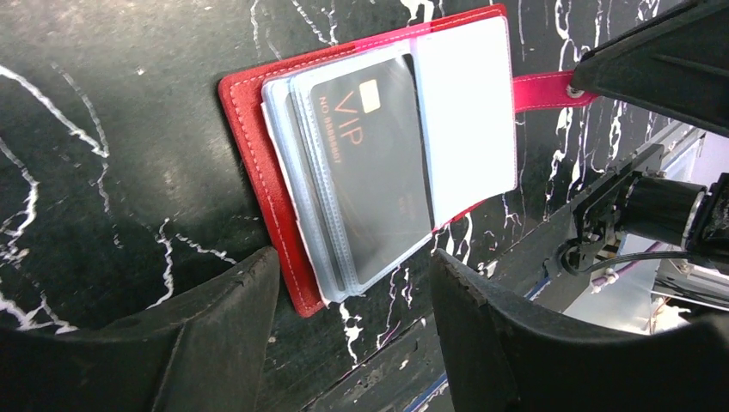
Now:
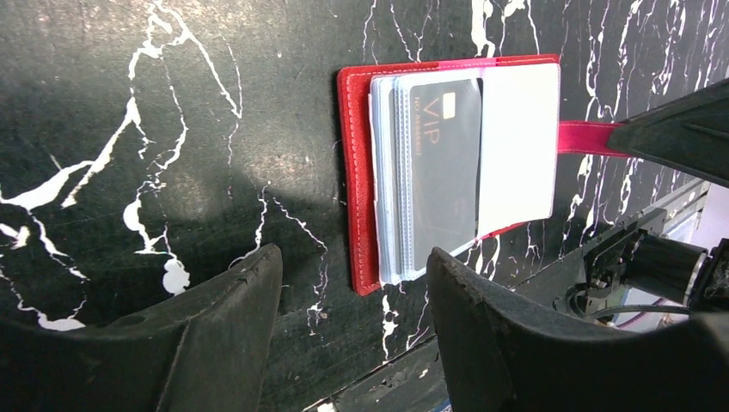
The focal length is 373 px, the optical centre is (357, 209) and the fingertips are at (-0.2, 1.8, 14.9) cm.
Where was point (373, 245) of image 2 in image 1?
[307, 265]
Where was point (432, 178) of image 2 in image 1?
[363, 182]
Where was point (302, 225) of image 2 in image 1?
[221, 256]
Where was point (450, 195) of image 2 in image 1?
[391, 194]
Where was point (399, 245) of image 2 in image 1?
[335, 262]
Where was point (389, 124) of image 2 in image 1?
[294, 135]
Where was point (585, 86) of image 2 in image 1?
[555, 28]
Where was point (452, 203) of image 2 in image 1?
[395, 203]
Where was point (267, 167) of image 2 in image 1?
[160, 204]
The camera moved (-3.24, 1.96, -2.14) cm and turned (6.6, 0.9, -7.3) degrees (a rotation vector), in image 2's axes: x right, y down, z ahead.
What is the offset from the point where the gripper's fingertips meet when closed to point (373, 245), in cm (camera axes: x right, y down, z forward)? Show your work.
Match in image 1: (307, 265)
Lens distortion: small
Corrected for the turn = (307, 265) rotated by (-6.6, -0.9, 7.3) degrees = (290, 303)
Shift in x = 290 - 373 = -83 px
Pixels from centre = 290 - 357 = -67 px
Depth = (focal length * move right - pixels from centre * move ahead) / shift = (373 * (-3.24) - (-67) * (-2.14)) / (-83) = (-1208.52 - 143.38) / (-83) = -1351.9 / (-83) = 16.3 cm
Right of the camera = (x - centre x) * depth / focal length = (373 - 357) * 16.3 / 373 = 0.7 cm
Down from the camera = (y - centre y) * depth / focal length = (245 - 209) * 16.3 / 373 = 1.6 cm
Offset = (right, down, depth) - fingertips = (0.7, 1.6, 16.3) - (-0.2, 1.8, 14.9) = (0.9, -0.2, 1.4) cm
Between the fingers? maybe
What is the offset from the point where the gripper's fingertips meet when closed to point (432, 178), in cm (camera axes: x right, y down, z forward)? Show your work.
Match in image 1: (363, 182)
Lens distortion: small
Corrected for the turn = (363, 182) rotated by (-6.6, -0.9, 7.3) degrees = (358, 226)
Shift in x = 358 - 432 = -74 px
Pixels from centre = 358 - 357 = 1 px
Depth = (focal length * move right - pixels from centre * move ahead) / shift = (373 * (-3.24) - 1 * (-2.14)) / (-74) = (-1208.52 - (-2.14)) / (-74) = -1206.38 / (-74) = 16.3 cm
Right of the camera = (x - centre x) * depth / focal length = (432 - 357) * 16.3 / 373 = 3.3 cm
Down from the camera = (y - centre y) * depth / focal length = (178 - 209) * 16.3 / 373 = -1.4 cm
Offset = (right, down, depth) - fingertips = (3.3, -1.4, 16.3) - (-0.2, 1.8, 14.9) = (3.5, -3.2, 1.4) cm
Between the fingers? no
